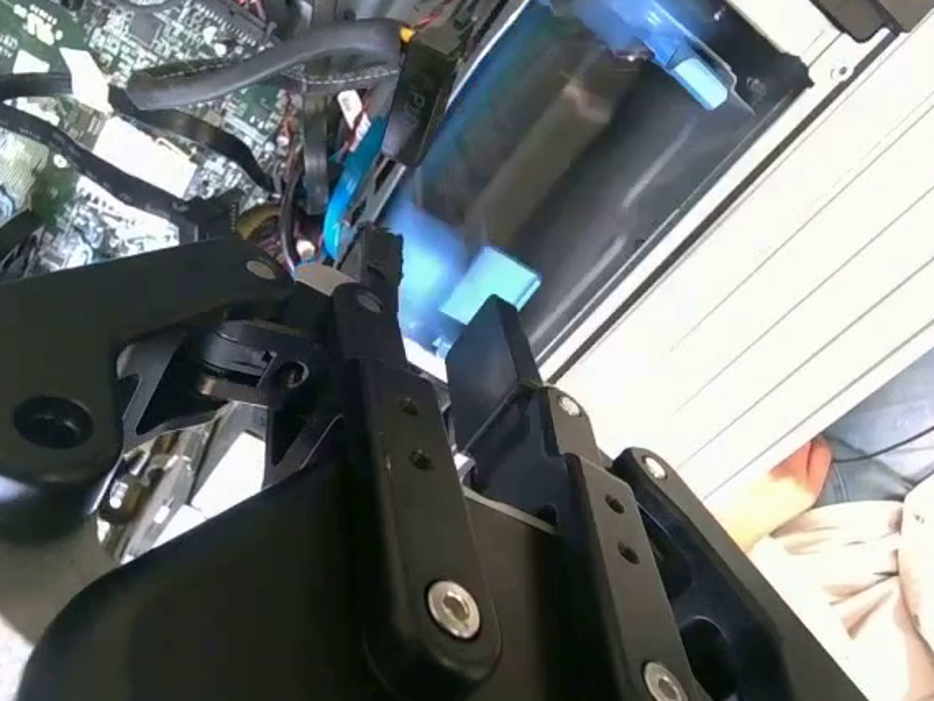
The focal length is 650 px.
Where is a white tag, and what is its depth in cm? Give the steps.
Position in the image: (89, 79)
Opposite edges: (79, 50), (97, 111)
Size in pixels = √((97 - 79)² + (111 - 50)²) = 64 px
Physical size ≈ 1.8 cm
Distance = focal length × physical size / size in pixels = 650 × 1.8 / 64 = 18.3 cm
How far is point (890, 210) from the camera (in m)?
0.353
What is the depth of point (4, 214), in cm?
32.2
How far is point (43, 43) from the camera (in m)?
0.285
